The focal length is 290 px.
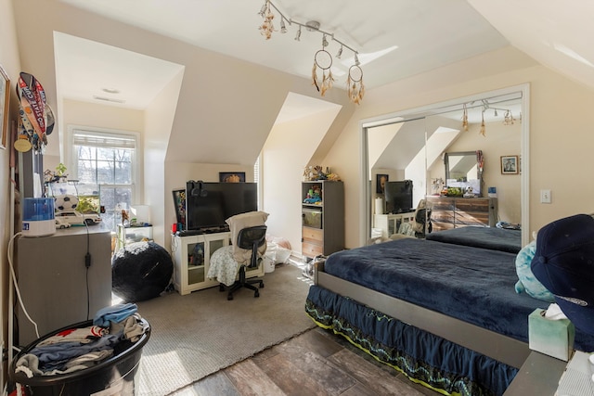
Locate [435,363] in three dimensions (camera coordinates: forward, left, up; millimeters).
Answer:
(1772, -848, -1009)

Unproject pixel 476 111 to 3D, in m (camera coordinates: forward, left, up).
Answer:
(3.24, -2.01, 0.96)

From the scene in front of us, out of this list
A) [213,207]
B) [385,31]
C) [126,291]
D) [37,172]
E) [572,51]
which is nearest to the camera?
[572,51]

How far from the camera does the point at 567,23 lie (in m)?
1.34

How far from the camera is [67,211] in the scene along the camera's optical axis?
2.46 metres

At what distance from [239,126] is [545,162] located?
3367 millimetres

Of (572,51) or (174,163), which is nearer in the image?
(572,51)

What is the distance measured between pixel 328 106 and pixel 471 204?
7.63 ft

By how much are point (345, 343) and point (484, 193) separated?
2276mm

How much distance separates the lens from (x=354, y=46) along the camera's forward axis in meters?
2.80

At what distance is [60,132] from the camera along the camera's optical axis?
126 inches

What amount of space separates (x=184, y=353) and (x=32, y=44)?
2.71m

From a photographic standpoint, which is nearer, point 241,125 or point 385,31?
point 385,31

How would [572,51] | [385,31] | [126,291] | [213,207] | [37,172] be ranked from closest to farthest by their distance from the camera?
1. [572,51]
2. [37,172]
3. [385,31]
4. [126,291]
5. [213,207]

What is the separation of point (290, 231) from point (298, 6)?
142 inches

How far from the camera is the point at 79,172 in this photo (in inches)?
158

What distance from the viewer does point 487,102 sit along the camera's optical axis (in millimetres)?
3123

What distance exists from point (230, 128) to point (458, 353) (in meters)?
3.34

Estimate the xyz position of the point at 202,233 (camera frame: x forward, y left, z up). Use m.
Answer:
(3.59, 1.17, -0.44)

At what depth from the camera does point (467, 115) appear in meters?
3.31

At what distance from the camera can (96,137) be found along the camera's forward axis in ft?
13.4

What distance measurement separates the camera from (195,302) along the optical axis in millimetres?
3189

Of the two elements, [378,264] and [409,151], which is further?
[409,151]
